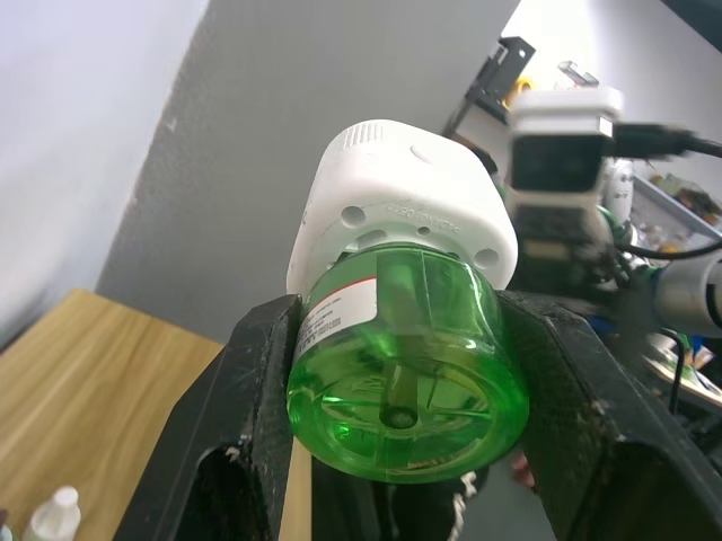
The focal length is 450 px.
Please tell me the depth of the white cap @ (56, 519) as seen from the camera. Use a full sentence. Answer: The white cap @ (56, 519) has a depth from the camera of 10.0 inches.
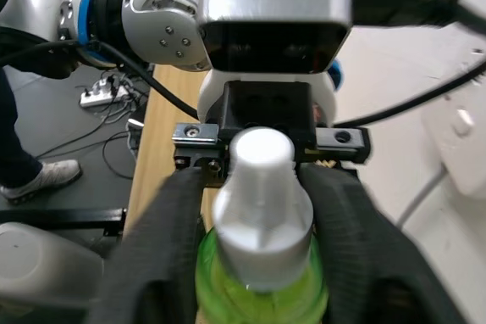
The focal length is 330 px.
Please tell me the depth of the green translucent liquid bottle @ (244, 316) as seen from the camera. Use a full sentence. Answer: The green translucent liquid bottle @ (244, 316) has a depth from the camera of 3.3 inches.
